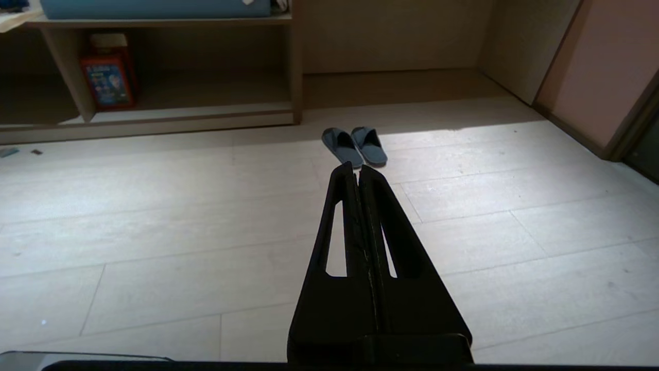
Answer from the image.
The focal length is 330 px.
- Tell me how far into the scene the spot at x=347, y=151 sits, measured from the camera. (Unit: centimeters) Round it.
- It's roughly 129 cm from the lens.
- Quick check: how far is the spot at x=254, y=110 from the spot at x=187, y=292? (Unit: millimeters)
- Estimated: 810 mm.
